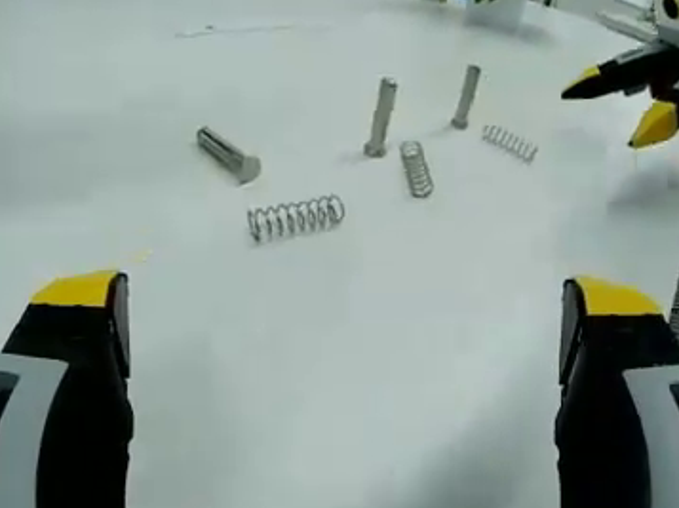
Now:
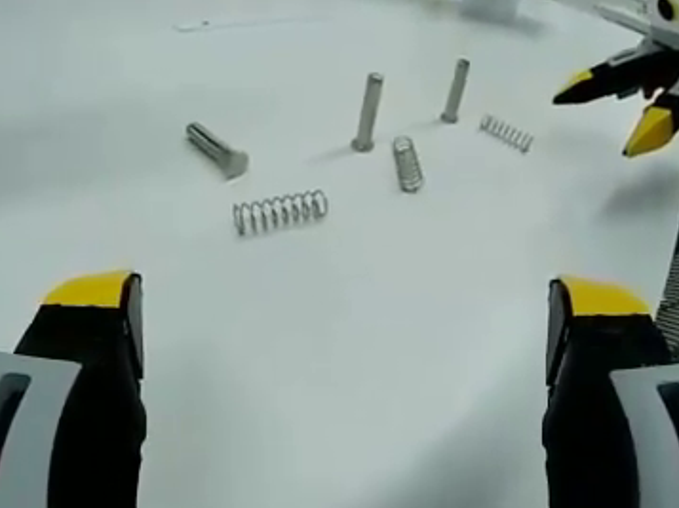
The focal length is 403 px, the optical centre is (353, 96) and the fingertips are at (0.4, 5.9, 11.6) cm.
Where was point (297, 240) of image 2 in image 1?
[311, 246]
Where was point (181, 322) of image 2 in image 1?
[188, 326]
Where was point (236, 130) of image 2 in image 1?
[245, 135]
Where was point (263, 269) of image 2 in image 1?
[275, 274]
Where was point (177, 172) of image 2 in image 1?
[187, 177]
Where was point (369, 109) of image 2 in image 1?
[383, 113]
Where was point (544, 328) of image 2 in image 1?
[557, 329]
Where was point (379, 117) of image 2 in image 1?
[392, 121]
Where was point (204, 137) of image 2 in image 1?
[215, 142]
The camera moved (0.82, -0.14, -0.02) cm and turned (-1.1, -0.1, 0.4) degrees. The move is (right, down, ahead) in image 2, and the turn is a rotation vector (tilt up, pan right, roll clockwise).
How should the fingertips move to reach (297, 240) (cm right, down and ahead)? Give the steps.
In image 1: (311, 246)
Lens distortion: small
Without the rotation = (311, 246) rotated by (1.1, 0.1, -0.4) degrees = (313, 238)
Parallax in x = 313 - 297 = 16 px
Pixels from centre = 313 - 353 = -40 px
Depth = (focal length * move right - pixels from centre * move ahead) / parallax = (403 * 0.82 - (-40) * (-0.02)) / 16 = (330.46 - 0.8) / 16 = 329.66 / 16 = 20.6 cm
Right of the camera ≈ -3.0 cm
Down from the camera ≈ 7.8 cm
From the fingertips = (right, down, depth) - fingertips = (-3.0, 7.8, 20.6) - (0.4, 5.9, 11.6) = (-3.4, 1.9, 9.0) cm
Is that point where the fingertips would close? no
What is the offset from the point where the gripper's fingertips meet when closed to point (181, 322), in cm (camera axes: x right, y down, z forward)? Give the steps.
In image 1: (188, 326)
Lens distortion: too large to triangulate
Depth by eye ≈ 14.3 cm
Right of the camera ≈ -7.5 cm
Down from the camera ≈ 9.8 cm
From the fingertips = (right, down, depth) - fingertips = (-7.5, 9.8, 14.3) - (0.4, 5.9, 11.6) = (-7.9, 3.9, 2.7) cm
Is that point where the fingertips would close? no
